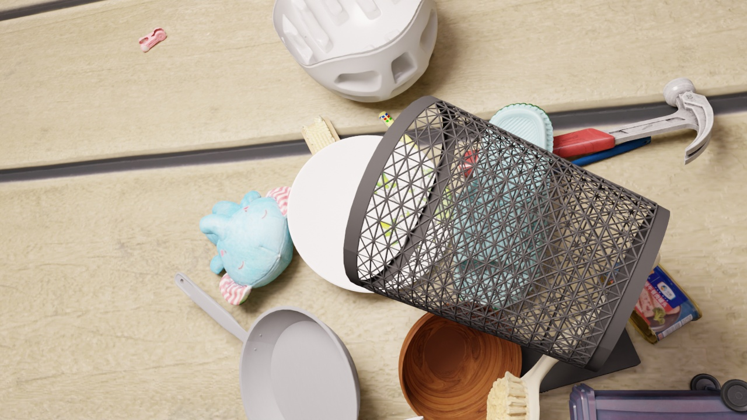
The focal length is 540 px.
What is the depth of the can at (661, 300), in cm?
61.7
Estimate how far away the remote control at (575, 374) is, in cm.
63.2
